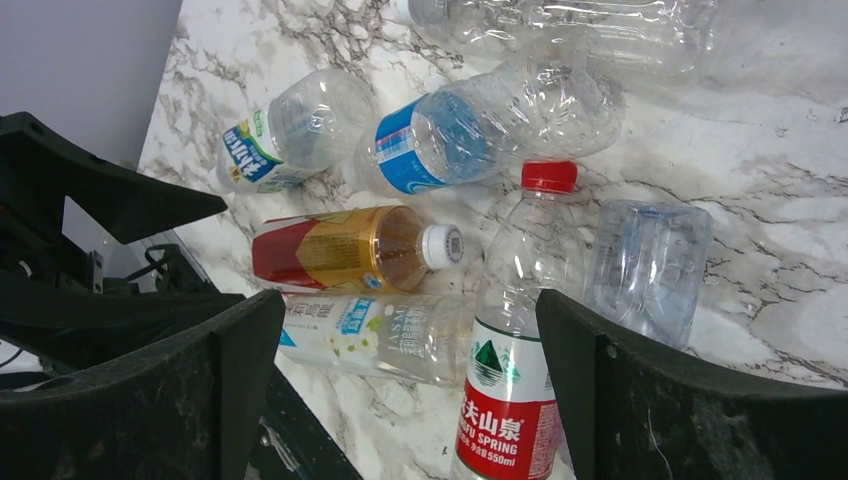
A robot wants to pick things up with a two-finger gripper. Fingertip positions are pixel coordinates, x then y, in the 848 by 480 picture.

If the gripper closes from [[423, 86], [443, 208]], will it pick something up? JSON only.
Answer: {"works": true}

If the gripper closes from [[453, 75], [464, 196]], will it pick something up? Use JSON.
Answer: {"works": true}

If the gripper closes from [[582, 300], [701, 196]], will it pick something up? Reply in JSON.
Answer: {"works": true}

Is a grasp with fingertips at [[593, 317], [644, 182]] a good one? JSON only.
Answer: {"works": false, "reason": "blocked"}

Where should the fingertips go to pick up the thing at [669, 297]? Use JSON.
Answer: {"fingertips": [[613, 320], [696, 194]]}

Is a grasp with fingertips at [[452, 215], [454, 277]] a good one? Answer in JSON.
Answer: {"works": true}

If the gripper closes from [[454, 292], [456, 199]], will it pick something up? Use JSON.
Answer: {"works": false, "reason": "blocked"}

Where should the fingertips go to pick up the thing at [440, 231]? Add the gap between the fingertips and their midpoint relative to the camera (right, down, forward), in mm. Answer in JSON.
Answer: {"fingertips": [[443, 214], [459, 278]], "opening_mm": 48, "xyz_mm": [17, 2, 317]}

